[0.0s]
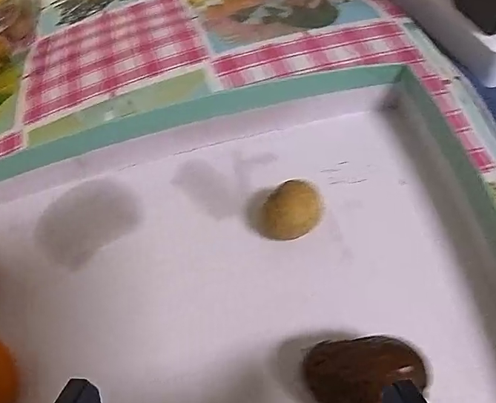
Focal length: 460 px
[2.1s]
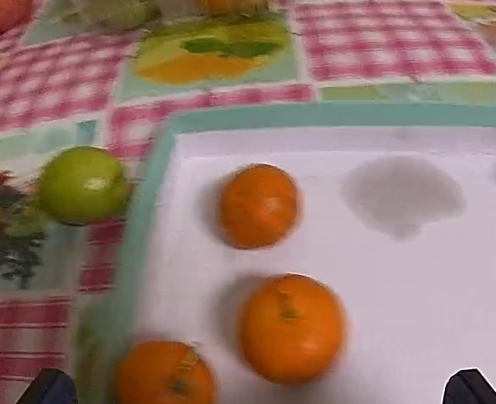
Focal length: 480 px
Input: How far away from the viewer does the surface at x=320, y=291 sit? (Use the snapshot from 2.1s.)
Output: Somewhere near 0.158m.
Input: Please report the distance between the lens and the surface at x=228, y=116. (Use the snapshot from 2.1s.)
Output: It's roughly 0.227m from the lens.
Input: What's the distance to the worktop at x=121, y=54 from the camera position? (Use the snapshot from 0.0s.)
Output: About 0.281m from the camera.
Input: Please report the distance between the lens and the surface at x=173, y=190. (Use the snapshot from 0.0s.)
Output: Looks like 0.218m.
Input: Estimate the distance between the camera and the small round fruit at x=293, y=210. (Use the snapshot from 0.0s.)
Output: The small round fruit at x=293, y=210 sits about 0.185m away.
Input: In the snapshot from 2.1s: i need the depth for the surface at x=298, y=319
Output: Estimated at 0.150m.
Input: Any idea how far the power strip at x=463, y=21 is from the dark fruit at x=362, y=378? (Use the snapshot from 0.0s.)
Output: approx 0.226m
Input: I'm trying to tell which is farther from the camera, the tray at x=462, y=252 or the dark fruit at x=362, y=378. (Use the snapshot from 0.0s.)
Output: That's the tray.
